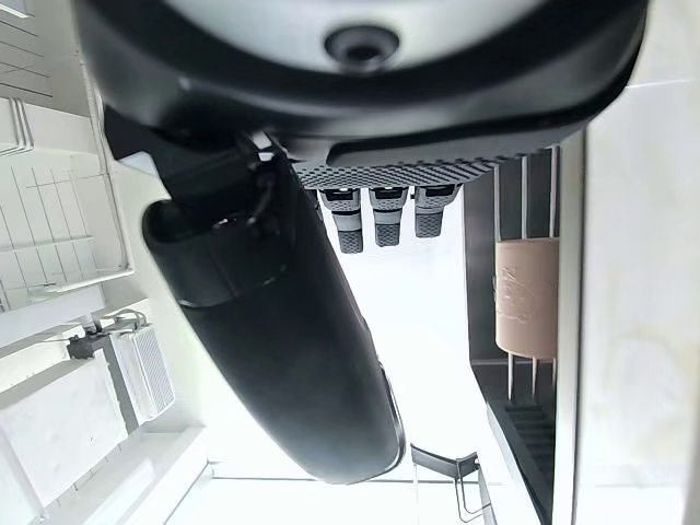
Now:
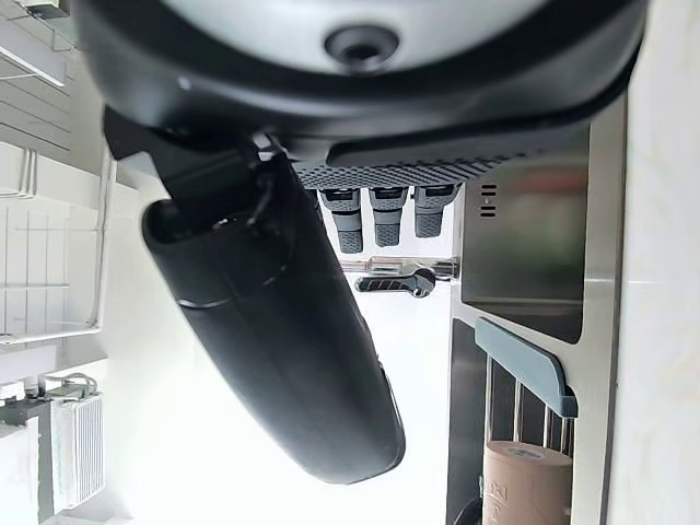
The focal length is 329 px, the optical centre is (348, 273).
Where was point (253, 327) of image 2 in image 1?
on the gripper
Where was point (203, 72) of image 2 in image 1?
on the gripper
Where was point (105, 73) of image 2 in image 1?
on the gripper
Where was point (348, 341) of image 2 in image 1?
on the gripper
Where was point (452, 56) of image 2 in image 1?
on the gripper
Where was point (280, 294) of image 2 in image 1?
on the gripper
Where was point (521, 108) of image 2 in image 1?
on the gripper
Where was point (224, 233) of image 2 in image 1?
on the gripper
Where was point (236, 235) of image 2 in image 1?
on the gripper
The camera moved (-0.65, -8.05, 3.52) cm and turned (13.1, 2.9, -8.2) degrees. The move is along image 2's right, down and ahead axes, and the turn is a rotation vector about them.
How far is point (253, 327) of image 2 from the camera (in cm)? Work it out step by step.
Same point in image 1: it moves with the camera, so can't triangulate
Depth by eye ≈ 5.9 cm
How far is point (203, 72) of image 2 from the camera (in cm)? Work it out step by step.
Same point in image 1: it moves with the camera, so can't triangulate
Depth by eye ≈ 4.3 cm
